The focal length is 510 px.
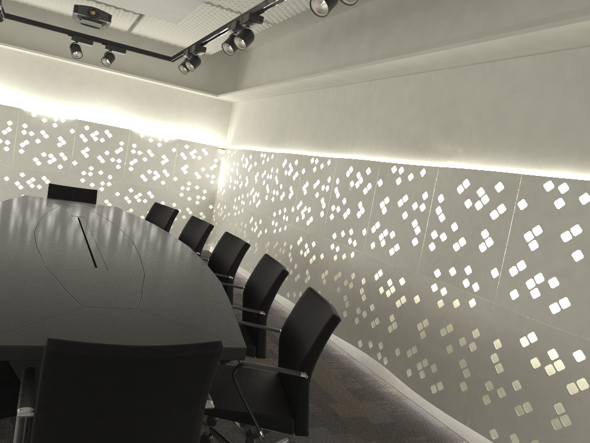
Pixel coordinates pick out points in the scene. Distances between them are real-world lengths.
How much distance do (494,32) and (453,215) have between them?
1.05 meters

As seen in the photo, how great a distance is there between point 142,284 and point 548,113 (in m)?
2.06

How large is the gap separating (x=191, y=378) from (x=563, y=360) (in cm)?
167

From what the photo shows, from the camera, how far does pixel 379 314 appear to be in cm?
336

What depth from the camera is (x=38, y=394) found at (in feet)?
3.83

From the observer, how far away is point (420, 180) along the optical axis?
3.18m

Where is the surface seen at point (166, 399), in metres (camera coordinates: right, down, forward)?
(-0.32, 0.45, 1.28)

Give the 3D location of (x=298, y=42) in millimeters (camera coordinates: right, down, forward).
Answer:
(32, -1819, 5195)

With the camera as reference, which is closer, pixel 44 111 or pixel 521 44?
pixel 521 44

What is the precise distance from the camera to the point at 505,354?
2452 mm

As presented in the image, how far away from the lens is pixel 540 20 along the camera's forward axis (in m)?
2.59

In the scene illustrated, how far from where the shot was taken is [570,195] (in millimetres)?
2275

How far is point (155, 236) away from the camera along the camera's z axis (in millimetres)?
3339

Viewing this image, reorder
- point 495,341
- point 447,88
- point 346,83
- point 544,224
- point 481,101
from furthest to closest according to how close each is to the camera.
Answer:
1. point 346,83
2. point 447,88
3. point 481,101
4. point 495,341
5. point 544,224

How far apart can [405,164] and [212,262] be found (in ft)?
4.67

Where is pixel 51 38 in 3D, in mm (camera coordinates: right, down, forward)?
(-2769, -2081, 5812)

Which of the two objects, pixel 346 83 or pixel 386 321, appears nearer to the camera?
pixel 386 321

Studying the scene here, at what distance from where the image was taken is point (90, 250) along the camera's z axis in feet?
8.62

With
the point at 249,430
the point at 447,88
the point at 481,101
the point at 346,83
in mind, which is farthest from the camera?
the point at 346,83

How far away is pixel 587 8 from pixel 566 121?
53 centimetres

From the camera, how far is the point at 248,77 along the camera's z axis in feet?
21.0

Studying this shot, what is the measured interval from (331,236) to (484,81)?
65.8 inches

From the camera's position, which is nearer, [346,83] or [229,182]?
[346,83]
